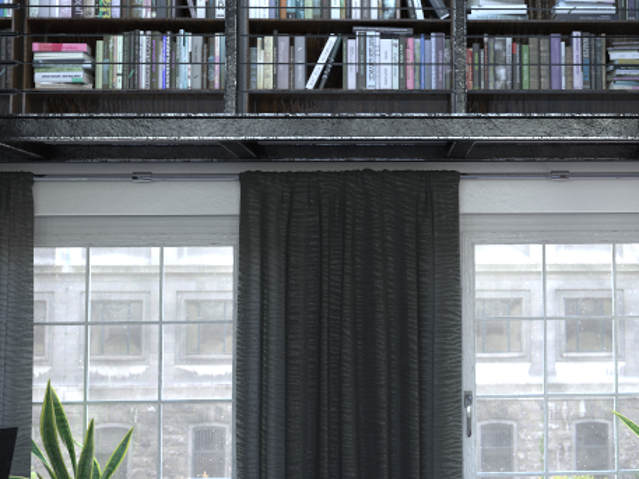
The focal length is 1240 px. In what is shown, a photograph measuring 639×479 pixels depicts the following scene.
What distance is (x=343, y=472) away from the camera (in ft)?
17.2

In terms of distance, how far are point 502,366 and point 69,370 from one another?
1.89m

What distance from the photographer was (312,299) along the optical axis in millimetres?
5334

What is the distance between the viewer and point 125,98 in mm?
5416

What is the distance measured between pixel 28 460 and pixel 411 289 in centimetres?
174

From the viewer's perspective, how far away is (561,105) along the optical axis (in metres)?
5.36

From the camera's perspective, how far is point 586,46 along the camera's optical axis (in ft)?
16.8

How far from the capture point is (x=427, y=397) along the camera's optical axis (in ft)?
17.4

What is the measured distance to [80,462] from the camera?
5.27 meters

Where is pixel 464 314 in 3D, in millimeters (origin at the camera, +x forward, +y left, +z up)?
(5487, -644, -335)

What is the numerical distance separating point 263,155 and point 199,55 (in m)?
0.51

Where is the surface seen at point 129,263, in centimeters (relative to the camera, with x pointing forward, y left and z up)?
(561, 83, -10)

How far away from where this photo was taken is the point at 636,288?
18.0ft

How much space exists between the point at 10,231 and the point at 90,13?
38.1 inches

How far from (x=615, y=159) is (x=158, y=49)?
2.00 meters

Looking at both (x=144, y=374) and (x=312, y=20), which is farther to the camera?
(x=144, y=374)

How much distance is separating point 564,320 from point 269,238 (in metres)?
1.37

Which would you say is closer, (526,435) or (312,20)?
(312,20)

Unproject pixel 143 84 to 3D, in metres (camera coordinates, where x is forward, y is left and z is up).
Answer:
(5.20, 0.72, 0.64)

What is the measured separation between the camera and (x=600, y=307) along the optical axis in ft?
18.0
